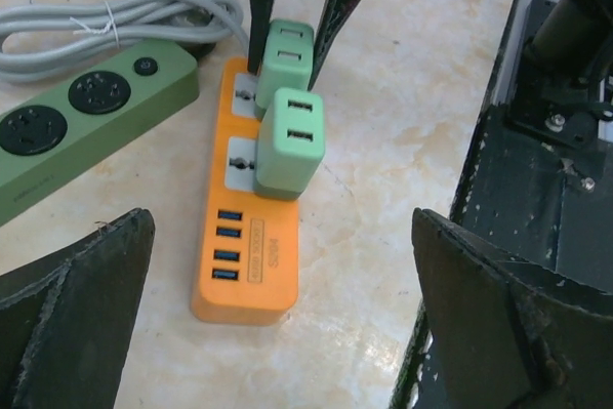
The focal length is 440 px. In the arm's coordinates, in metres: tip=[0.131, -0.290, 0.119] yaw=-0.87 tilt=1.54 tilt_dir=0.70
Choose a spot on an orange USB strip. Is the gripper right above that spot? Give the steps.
Orange USB strip: at (245, 291)
Where the gripper would land: (263, 302)
Error right in the image ~ -0.008 m
Error up in the image ~ 0.004 m
Image right, in the arm's axes = (cos(yaw), sin(yaw)) = (cos(-0.87), sin(-0.87)) = (0.645, -0.764)
Image up, in the arm's axes = (-sin(yaw), cos(yaw)) = (0.764, 0.645)
Move = error right * image right + error up * image up = -0.008 * (0.645, -0.764) + 0.004 * (0.764, 0.645) = (-0.002, 0.009) m
Target = tip + move = (0.131, -0.290) + (-0.002, 0.009) = (0.129, -0.281) m
Distance to move = sqrt((-0.002)**2 + 0.009**2) = 0.009 m
Lined up (within 0.02 m)? 0.009 < 0.02, so yes
